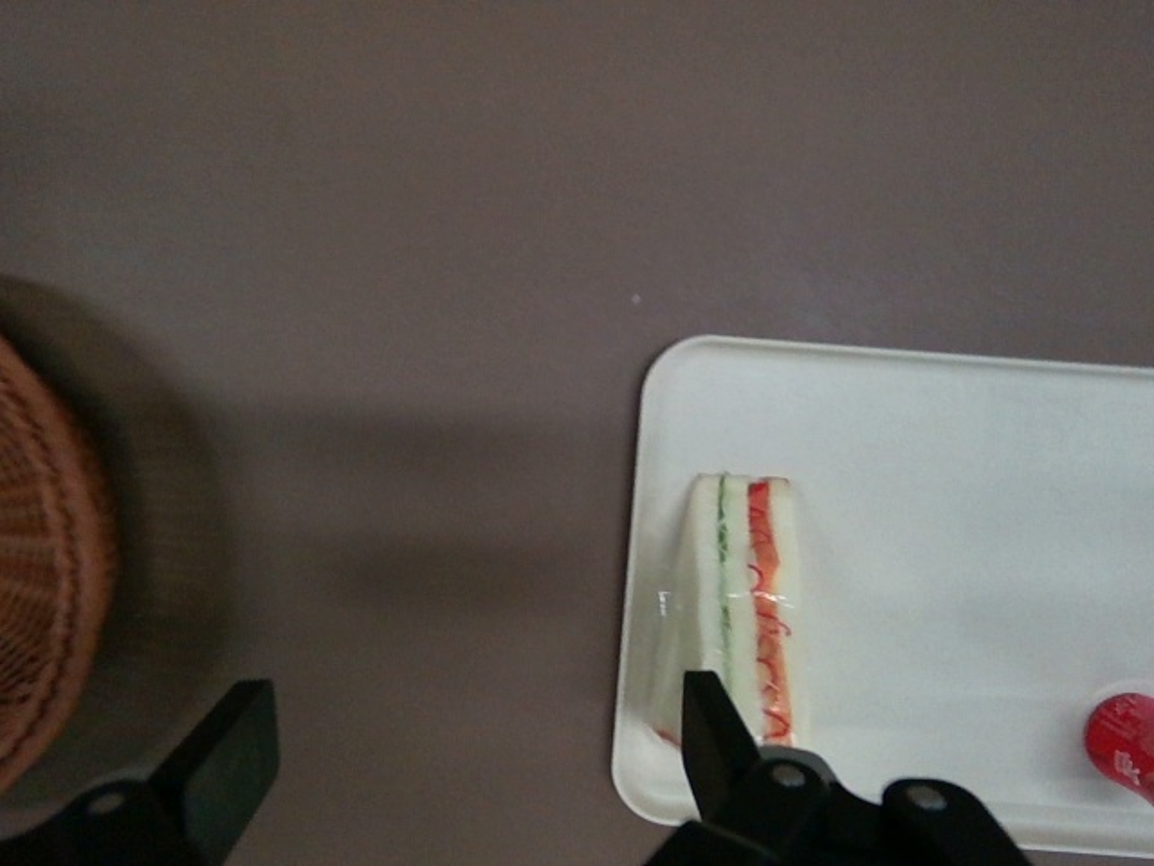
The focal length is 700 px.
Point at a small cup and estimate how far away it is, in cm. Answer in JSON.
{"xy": [1122, 737], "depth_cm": 36.7}
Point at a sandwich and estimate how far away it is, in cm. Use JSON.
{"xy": [731, 598], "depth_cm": 32.3}
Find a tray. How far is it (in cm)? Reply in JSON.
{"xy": [956, 453], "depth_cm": 36.7}
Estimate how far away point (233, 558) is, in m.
0.377
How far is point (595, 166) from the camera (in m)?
0.357
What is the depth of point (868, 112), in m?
0.353
